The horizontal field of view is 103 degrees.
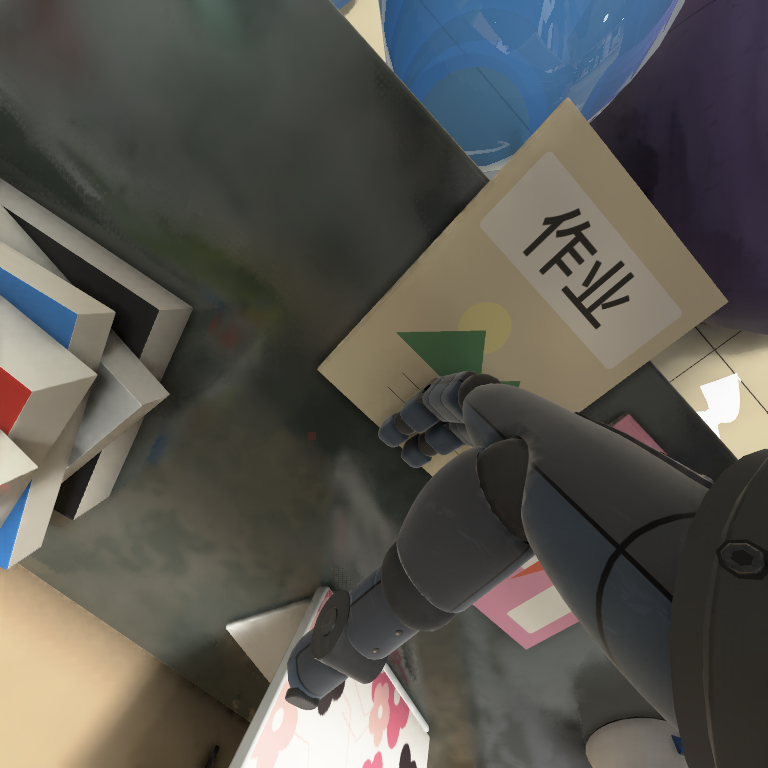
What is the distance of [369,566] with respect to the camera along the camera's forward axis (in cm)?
26.3

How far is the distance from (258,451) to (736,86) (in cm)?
52.3

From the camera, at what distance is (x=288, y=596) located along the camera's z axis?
28.3 cm

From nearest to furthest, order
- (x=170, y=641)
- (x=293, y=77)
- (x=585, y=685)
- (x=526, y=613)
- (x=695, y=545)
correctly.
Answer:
1. (x=695, y=545)
2. (x=293, y=77)
3. (x=526, y=613)
4. (x=585, y=685)
5. (x=170, y=641)

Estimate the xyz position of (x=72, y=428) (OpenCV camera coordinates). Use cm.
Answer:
(-18.8, 2.7, 18.2)

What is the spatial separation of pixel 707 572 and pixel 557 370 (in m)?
0.178

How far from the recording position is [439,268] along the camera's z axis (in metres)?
0.183

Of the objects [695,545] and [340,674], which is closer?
[695,545]

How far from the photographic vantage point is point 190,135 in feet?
0.592

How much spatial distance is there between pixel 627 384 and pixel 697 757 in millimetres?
210

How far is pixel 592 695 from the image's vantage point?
28.1 centimetres

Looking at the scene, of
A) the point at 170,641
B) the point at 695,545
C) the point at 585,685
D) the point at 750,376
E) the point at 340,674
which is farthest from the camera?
the point at 750,376

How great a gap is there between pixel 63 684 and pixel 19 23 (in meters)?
0.527

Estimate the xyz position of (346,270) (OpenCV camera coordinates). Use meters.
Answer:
(-0.024, -0.073, 0.194)

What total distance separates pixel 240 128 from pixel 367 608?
0.804ft

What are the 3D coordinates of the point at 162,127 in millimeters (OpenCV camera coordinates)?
(-133, -154, 181)

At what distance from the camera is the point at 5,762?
0.249 m

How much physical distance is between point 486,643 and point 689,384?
55.8 centimetres

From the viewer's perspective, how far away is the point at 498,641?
0.273m

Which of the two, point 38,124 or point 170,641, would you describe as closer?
point 38,124

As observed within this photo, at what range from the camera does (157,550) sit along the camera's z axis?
0.927ft

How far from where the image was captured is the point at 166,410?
0.779 ft

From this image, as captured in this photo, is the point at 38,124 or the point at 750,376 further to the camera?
the point at 750,376
